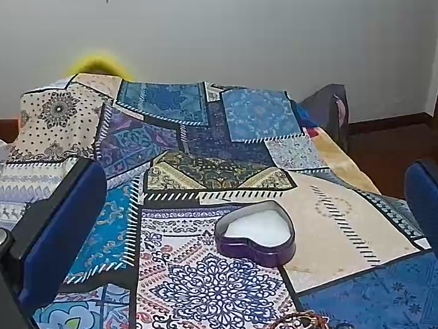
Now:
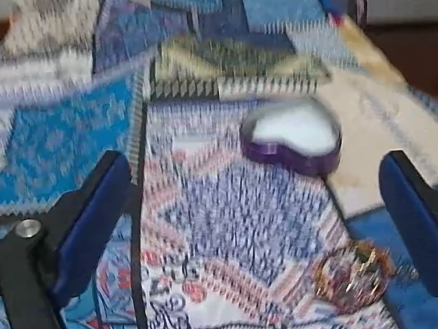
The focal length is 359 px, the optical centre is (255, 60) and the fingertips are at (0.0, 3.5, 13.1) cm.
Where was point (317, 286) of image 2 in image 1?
out of view
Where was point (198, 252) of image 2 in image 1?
[179, 315]
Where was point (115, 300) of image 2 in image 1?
out of view
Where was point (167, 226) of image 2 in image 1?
[157, 298]
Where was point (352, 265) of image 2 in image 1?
[297, 328]
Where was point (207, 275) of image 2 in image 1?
out of view
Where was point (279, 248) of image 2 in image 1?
[241, 315]
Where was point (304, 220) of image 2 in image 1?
[262, 296]
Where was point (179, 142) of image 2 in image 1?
[167, 238]
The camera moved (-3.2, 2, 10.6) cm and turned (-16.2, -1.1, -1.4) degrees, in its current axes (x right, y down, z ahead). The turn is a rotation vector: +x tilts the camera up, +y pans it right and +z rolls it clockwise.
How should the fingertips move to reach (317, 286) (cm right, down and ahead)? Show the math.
Match in image 1: out of view, so can't triangulate
Depth ≈ 21.9 cm
Right of the camera ≈ 4.5 cm
Down from the camera ≈ 16.4 cm
From the fingertips = (right, down, depth) - fingertips = (4.5, 16.4, 21.9) - (0.0, 3.5, 13.1) = (4.5, 12.9, 8.8) cm
Between the fingers? no
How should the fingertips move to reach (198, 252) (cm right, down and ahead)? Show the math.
Match in image 1: (179, 315)
Lens distortion: too large to triangulate
Depth ≈ 22.9 cm
Right of the camera ≈ -4.1 cm
Down from the camera ≈ 13.8 cm
From the fingertips = (right, down, depth) - fingertips = (-4.1, 13.8, 22.9) - (0.0, 3.5, 13.1) = (-4.1, 10.3, 9.8) cm
Between the fingers? no
